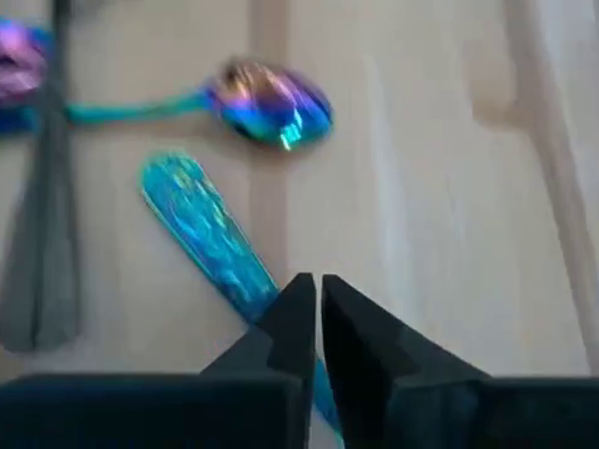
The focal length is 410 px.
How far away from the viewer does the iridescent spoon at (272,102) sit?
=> About 13.3 cm.
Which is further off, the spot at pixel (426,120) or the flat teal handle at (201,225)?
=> The farther one is the spot at pixel (426,120).
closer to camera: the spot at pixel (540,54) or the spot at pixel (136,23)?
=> The spot at pixel (136,23), I think.
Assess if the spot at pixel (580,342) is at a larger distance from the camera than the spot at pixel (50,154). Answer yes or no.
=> Yes.
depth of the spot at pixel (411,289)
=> It's about 13.6 cm away.
